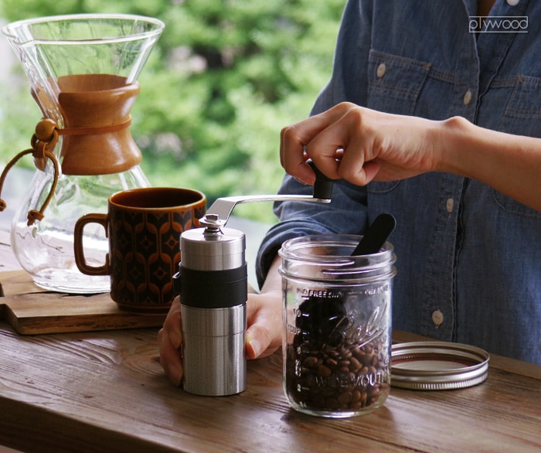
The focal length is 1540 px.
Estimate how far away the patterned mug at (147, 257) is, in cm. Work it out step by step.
Opposite edges: (74, 226), (199, 226)
Physical size across the line of sight ≈ 10.5 cm
Apparent size = 199 - 74 = 125 px
Distance = focal length · physical size / apparent size = 1540 · 10.5 / 125 = 129.4 cm
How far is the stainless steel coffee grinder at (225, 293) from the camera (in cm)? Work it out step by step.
Opposite edges: (310, 162), (203, 395)
Physical size across the line of sight ≈ 19.1 cm
Apparent size = √((310 - 203)² + (395 - 162)²) = 256 px
Distance = focal length · physical size / apparent size = 1540 · 19.1 / 256 = 114.9 cm
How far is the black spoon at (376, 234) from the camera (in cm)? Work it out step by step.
Opposite edges: (389, 213), (361, 255)
Physical size across the line of sight ≈ 3.7 cm
Apparent size = √((389 - 361)² + (255 - 213)²) = 50 px
Distance = focal length · physical size / apparent size = 1540 · 3.7 / 50 = 114.0 cm
